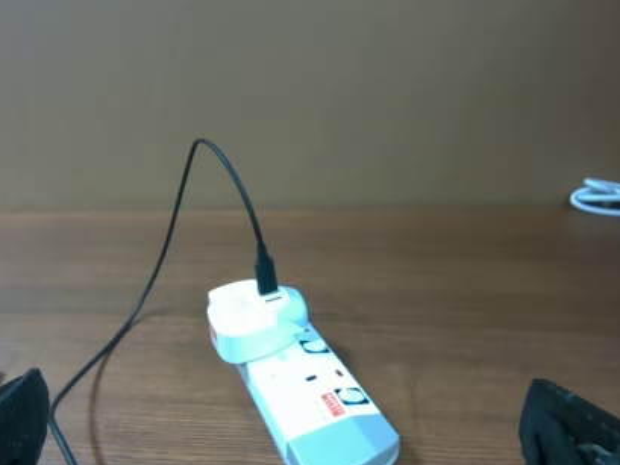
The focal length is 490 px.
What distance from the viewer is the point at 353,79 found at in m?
0.573

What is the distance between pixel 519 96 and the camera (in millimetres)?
580

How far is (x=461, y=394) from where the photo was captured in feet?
1.148

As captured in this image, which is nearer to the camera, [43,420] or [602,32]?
[43,420]

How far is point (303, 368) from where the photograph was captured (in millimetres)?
338

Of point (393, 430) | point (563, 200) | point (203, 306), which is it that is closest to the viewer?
point (393, 430)

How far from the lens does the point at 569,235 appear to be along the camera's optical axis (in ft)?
1.847

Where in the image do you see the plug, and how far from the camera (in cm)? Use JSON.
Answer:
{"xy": [256, 321], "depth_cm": 34.0}

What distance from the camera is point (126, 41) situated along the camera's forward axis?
555mm

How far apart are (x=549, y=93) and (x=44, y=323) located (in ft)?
1.928

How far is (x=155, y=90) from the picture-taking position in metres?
0.581

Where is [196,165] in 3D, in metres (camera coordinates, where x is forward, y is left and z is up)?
(0.626, 0.147, 0.086)

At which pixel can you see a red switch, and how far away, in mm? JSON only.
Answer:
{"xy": [352, 396], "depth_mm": 320}

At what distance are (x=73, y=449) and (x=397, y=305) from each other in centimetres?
27.9

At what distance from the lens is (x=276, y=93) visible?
0.582 m

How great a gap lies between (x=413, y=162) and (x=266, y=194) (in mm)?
191

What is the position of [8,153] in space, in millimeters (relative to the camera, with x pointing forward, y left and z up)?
(621, 397, 104)

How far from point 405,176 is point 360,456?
414 millimetres

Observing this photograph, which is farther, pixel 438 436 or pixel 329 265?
pixel 329 265
